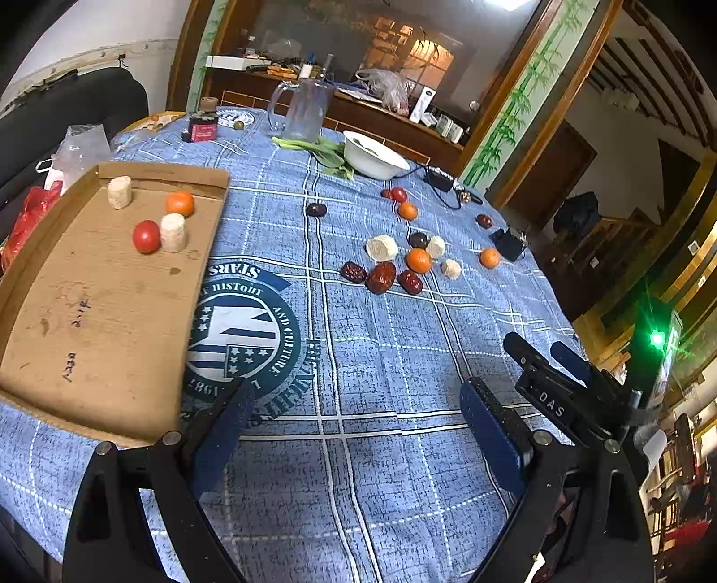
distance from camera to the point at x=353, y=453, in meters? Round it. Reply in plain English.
The estimated depth of the point at x=353, y=453 from the camera is 0.18 meters.
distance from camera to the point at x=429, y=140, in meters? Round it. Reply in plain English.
The estimated depth of the point at x=429, y=140 from the camera is 0.93 meters.
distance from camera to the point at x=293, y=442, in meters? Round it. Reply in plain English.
The estimated depth of the point at x=293, y=442 from the camera is 0.17 meters.
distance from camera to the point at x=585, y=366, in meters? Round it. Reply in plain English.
The estimated depth of the point at x=585, y=366 from the camera is 0.19 meters.
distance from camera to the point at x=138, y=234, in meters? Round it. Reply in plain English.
The estimated depth of the point at x=138, y=234 from the camera is 0.19 meters.
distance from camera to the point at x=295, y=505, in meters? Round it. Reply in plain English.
The estimated depth of the point at x=295, y=505 from the camera is 0.14 meters.
